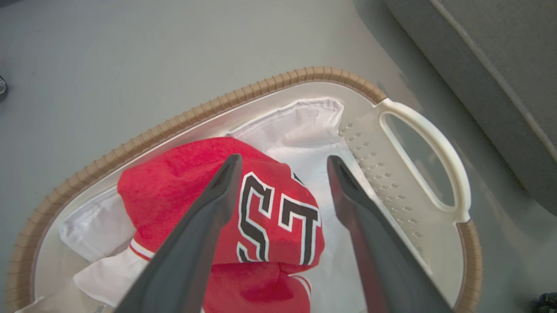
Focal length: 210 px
> Locate the jersey and estimate the distance from the camera (centimeters).
(156, 182), 14.0 cm
> Can you tell how far the woven-rimmed basket located at (260, 88) is from the camera?
The distance from the camera to the woven-rimmed basket located at (260, 88) comes out to 16.5 cm.
> What's the z-distance of the point at (65, 77) from the camera?
The z-distance from the camera to the point at (65, 77) is 28.9 cm.
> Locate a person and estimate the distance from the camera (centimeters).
I can't spot any person.
> The point at (301, 172) is how far from the camera?
The estimated depth of the point at (301, 172) from the camera is 24.1 cm.
